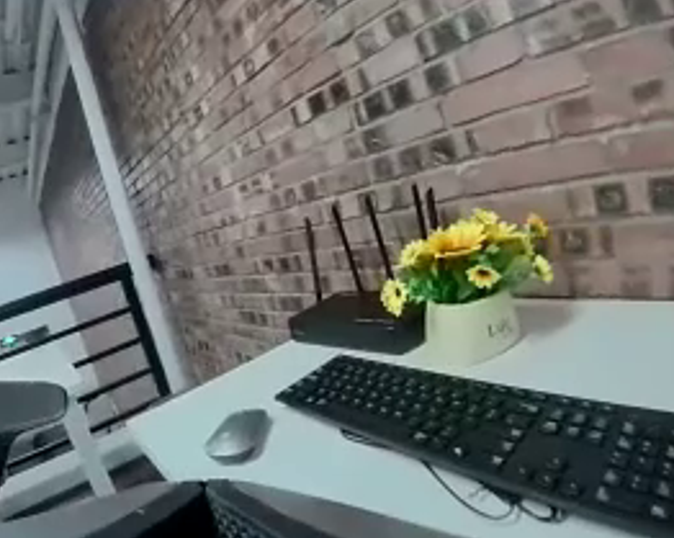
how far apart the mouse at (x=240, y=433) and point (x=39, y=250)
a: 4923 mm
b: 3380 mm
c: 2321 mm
a: 4923 mm
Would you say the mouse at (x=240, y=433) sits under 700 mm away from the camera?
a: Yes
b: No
a: Yes
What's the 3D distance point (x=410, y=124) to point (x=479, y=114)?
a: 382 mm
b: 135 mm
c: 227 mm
b: 135 mm
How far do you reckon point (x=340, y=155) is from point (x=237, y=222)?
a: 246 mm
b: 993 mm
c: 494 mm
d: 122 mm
c: 494 mm
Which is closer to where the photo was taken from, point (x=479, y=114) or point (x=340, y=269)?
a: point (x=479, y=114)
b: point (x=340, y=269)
a: point (x=479, y=114)
